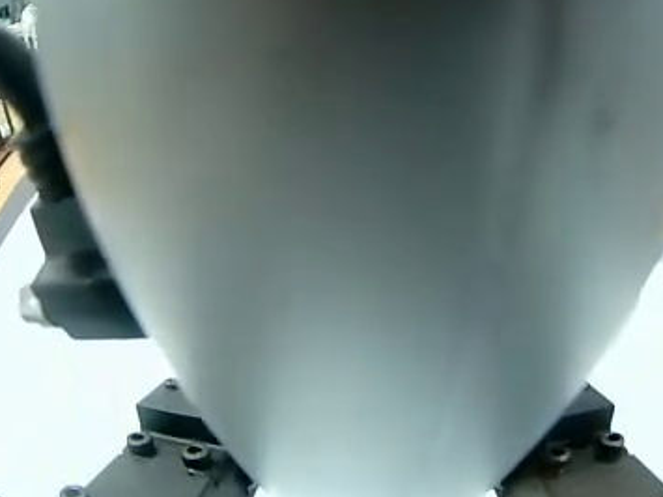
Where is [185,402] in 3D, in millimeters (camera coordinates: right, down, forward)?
(-31, 33, 76)

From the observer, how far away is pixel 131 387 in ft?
0.627

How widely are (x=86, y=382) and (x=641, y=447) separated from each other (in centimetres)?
31.1

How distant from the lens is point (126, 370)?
0.653ft

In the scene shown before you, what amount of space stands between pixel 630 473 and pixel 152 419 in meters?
0.095

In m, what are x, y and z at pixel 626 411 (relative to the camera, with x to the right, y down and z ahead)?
(0.160, 0.097, 0.162)

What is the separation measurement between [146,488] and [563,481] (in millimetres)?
74

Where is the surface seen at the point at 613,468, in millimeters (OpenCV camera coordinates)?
(51, 44, 52)

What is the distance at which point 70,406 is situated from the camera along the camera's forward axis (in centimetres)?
17.7

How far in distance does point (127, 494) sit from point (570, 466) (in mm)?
80

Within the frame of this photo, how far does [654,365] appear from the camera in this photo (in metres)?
0.179

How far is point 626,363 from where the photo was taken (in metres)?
0.185

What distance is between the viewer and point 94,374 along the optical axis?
19.5cm

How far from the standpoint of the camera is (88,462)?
0.508ft

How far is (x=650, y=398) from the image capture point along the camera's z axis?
0.537 feet

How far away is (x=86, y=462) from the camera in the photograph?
0.508ft
